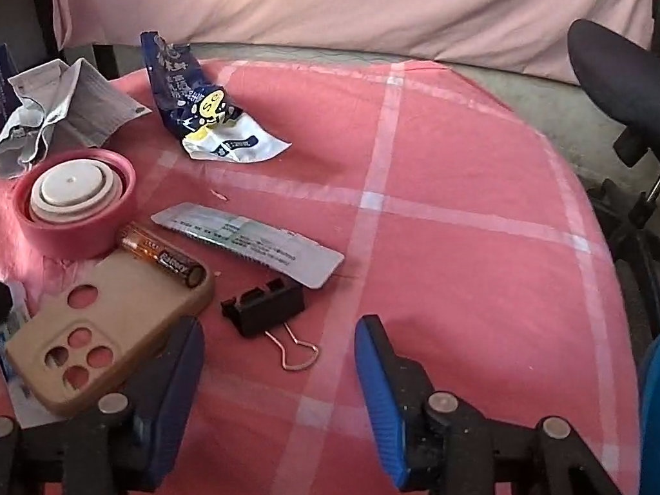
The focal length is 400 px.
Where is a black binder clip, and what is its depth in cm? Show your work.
Pixel: (264, 309)
Opposite edges: (257, 287), (294, 371)
Span in the image = √((294 - 257)² + (371 - 287)²) = 92 px
True span ≈ 3.0 cm
Distance from the camera = focal length · true span / span in the image = 400 · 3.0 / 92 = 13.0 cm
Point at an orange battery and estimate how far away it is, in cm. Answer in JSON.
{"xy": [164, 262], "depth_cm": 14.1}
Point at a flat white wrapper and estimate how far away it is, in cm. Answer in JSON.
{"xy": [250, 240], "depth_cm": 15.0}
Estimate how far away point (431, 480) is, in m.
0.060
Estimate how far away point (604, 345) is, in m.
0.105
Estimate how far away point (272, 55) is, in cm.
110.6
